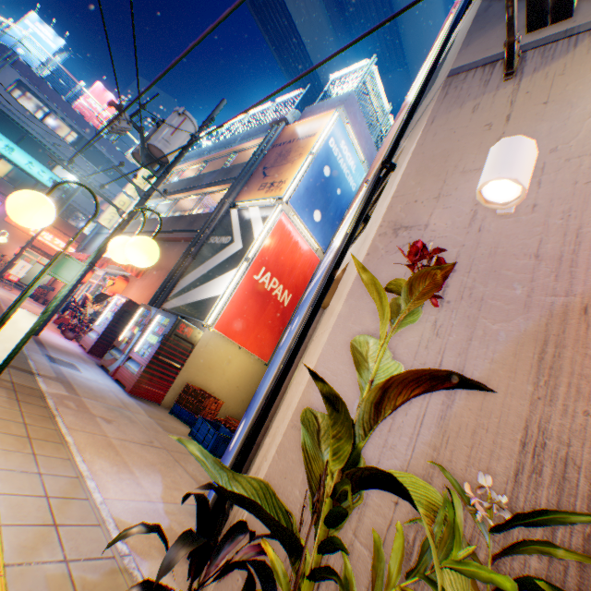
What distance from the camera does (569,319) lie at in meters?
1.68

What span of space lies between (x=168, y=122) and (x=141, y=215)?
43.1 ft

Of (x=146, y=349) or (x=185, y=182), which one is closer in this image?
(x=146, y=349)

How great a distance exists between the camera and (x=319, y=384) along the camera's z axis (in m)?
1.34

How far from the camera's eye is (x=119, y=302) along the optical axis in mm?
10406

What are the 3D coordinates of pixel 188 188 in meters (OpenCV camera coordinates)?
(-5.67, -5.67, 15.72)

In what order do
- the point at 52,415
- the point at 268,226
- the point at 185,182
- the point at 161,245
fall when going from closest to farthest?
the point at 52,415
the point at 268,226
the point at 161,245
the point at 185,182

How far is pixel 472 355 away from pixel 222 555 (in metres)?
1.78

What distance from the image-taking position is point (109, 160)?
99.6ft

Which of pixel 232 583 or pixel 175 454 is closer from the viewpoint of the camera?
pixel 232 583

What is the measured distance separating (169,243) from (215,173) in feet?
14.0

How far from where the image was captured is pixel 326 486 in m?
1.34

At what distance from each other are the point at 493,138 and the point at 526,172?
1049mm

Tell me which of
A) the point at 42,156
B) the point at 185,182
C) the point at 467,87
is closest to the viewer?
the point at 467,87

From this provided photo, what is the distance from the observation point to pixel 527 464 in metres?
1.45

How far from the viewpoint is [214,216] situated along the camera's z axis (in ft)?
37.0

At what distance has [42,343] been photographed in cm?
751

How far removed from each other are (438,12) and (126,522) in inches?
996

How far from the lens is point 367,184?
4.23m

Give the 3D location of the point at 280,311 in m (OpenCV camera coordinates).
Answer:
(-0.52, 0.55, 10.02)

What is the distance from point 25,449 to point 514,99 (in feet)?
18.7

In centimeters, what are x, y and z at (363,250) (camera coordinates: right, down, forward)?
(69, -46, 301)

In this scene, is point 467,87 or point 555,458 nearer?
point 555,458
